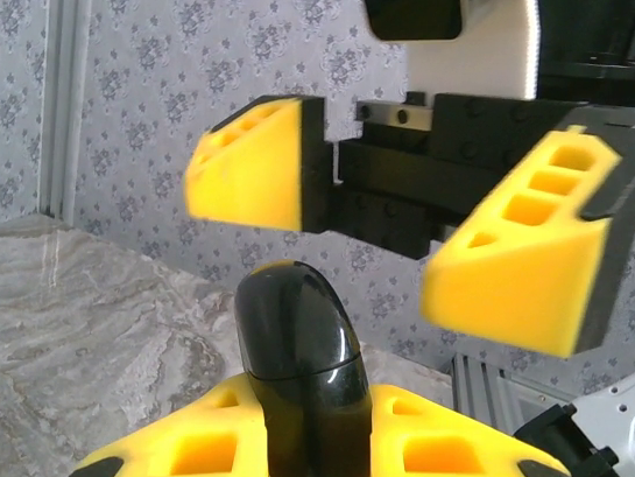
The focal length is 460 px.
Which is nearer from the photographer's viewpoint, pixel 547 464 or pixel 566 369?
pixel 547 464

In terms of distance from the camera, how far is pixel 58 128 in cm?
73.6

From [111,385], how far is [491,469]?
49.3 cm

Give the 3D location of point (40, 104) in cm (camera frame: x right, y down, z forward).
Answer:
(-43.6, -21.1, 70.8)

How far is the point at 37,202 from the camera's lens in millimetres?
773

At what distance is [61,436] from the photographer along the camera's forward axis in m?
0.405

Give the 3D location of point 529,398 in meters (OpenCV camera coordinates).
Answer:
(0.314, 0.236, 0.675)

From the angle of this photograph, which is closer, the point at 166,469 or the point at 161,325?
the point at 166,469

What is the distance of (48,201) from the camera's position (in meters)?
0.779

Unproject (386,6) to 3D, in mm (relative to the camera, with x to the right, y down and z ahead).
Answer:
(24, -82, 162)

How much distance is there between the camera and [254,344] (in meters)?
0.077

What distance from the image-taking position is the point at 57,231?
2.325ft

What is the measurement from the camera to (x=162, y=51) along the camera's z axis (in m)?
0.682

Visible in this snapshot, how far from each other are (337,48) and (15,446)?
0.580 metres

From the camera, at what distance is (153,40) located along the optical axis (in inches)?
26.75

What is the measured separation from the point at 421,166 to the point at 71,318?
1.674 feet

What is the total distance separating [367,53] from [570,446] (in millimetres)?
511

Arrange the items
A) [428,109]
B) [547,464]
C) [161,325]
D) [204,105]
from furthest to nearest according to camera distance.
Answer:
[204,105]
[161,325]
[428,109]
[547,464]

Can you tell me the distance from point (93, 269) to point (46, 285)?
0.071 metres

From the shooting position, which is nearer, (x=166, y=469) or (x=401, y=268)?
(x=166, y=469)

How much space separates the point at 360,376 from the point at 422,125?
0.132m

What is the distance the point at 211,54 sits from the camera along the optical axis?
668mm

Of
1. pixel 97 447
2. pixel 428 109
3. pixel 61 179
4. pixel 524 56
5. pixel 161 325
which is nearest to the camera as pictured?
pixel 524 56
